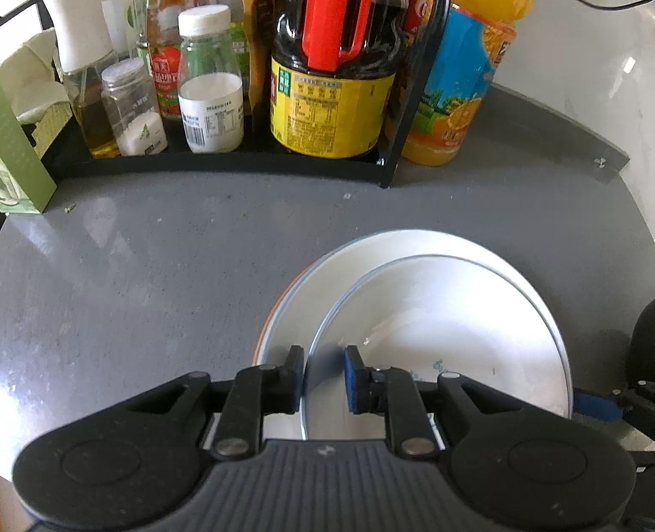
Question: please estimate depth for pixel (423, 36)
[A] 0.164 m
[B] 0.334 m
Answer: A

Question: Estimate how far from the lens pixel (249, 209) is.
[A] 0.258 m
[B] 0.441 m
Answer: A

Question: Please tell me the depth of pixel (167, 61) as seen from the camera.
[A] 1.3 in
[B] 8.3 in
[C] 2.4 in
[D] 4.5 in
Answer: B

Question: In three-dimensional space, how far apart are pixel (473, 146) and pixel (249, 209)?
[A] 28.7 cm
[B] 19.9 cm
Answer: A

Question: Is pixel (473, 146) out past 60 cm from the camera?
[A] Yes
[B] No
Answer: B

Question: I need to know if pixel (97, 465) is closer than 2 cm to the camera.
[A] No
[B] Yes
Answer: A

